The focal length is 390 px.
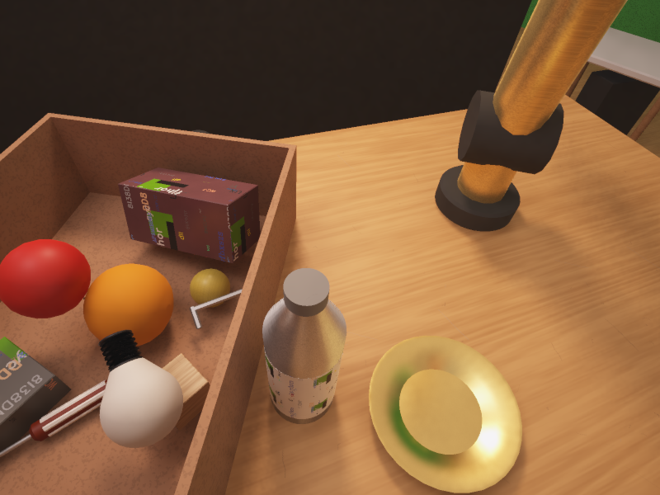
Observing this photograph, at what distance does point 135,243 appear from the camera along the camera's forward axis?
1.613 feet

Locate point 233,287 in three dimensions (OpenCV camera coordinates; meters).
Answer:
(-0.113, 0.047, 0.459)

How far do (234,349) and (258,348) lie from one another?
0.339 feet

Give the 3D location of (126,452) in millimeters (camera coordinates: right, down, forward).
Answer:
(-177, 179, 338)

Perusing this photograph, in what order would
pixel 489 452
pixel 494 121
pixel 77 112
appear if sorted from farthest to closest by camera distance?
pixel 77 112 > pixel 494 121 > pixel 489 452

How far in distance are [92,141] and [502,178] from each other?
1.709 ft

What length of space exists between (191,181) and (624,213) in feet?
2.079

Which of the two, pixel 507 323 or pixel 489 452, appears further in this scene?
pixel 507 323

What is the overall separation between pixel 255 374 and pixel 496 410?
0.239 m

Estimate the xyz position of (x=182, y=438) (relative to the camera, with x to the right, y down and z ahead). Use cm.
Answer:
(-13.2, 17.1, 34.9)

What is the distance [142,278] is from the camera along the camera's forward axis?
0.367 m

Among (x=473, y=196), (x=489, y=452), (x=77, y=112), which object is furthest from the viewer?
(x=77, y=112)

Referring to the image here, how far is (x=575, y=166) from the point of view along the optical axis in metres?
0.676

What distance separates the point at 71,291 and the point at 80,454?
14.0 centimetres

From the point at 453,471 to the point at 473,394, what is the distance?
8.0cm

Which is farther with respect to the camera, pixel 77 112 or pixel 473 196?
pixel 77 112

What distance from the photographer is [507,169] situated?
0.497m

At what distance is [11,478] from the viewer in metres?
0.321

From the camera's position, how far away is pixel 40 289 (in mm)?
318

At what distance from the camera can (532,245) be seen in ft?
1.778

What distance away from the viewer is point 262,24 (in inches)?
28.09

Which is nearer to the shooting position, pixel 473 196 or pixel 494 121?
pixel 494 121

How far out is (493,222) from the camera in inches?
21.06
